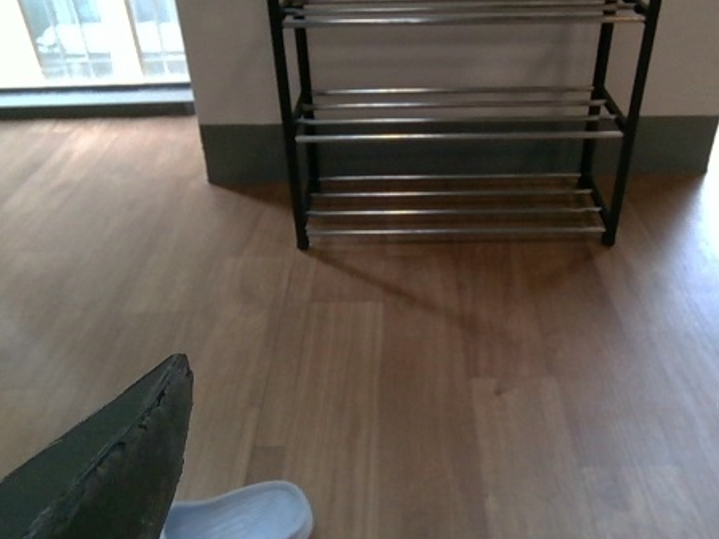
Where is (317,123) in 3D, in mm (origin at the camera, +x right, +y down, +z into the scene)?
(-67, -240, 1045)

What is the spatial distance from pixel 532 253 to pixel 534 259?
1.6 cm

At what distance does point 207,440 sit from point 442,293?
0.374 m

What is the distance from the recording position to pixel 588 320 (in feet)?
2.770

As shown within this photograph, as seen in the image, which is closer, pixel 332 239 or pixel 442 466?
pixel 442 466

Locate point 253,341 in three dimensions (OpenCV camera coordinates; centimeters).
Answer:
(-13.6, 9.3, 85.0)

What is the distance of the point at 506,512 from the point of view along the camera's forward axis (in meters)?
0.632

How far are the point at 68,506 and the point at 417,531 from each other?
0.606 metres

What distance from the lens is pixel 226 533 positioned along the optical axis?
60.1cm

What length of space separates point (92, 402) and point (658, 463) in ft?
2.110

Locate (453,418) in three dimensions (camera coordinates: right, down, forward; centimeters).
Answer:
(10.8, 16.9, 72.8)

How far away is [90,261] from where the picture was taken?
1025mm

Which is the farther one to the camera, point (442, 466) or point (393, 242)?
point (393, 242)

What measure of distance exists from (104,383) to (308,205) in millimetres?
458

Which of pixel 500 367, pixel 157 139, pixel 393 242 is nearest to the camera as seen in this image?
pixel 500 367

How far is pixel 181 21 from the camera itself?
1038 mm

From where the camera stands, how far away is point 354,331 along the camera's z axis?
854 millimetres

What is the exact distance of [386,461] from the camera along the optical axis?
0.692 metres

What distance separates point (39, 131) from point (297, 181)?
820 millimetres

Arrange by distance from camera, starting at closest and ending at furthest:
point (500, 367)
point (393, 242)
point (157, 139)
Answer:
1. point (500, 367)
2. point (393, 242)
3. point (157, 139)

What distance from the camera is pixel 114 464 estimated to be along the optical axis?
0.257 feet

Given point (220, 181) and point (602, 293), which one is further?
point (220, 181)

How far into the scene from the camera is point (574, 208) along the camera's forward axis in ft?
3.514
